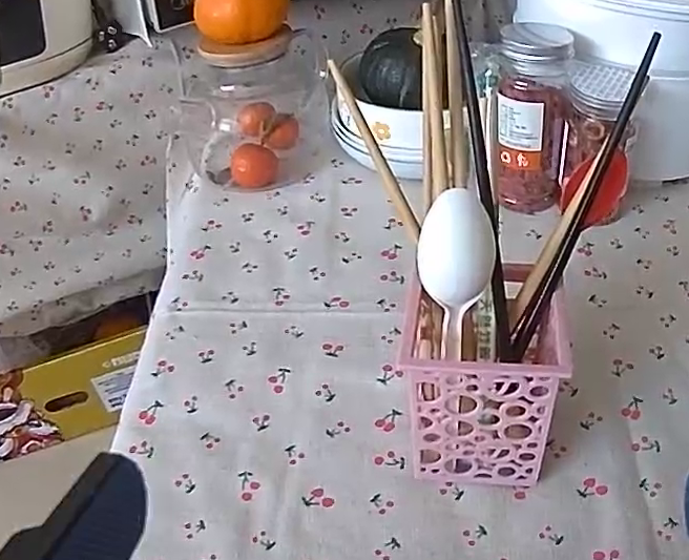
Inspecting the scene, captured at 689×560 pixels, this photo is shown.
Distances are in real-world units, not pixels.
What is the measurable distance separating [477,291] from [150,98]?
504 mm

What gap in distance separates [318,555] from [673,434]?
0.716 feet

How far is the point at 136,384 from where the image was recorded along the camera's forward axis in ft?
1.37

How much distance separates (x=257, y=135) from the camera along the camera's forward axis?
1.869ft

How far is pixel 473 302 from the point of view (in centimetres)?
28.7

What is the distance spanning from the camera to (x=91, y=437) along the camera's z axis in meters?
0.76

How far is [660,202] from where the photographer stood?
20.17 inches

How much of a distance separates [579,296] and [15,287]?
57.0 cm

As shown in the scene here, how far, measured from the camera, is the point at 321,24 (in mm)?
698

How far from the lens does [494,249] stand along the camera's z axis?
0.912ft

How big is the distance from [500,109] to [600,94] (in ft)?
0.26

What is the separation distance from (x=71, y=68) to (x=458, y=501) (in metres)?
0.58

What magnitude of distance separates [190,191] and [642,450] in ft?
1.47

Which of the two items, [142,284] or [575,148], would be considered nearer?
[575,148]

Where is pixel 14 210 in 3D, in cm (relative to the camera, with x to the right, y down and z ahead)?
(-35.7, -7.3, 62.8)

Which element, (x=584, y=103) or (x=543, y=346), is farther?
(x=584, y=103)

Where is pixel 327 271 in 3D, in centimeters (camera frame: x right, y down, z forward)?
(-1.3, -0.6, 48.0)

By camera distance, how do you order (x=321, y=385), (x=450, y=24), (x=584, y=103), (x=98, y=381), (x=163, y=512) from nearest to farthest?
(x=450, y=24) → (x=163, y=512) → (x=321, y=385) → (x=584, y=103) → (x=98, y=381)

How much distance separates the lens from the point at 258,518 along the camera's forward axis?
334 mm

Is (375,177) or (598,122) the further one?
(375,177)

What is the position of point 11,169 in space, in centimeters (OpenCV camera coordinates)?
(-35.4, -11.4, 61.1)

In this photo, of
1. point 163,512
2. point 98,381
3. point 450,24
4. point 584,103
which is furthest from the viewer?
point 98,381

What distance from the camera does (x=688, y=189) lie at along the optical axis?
525 mm
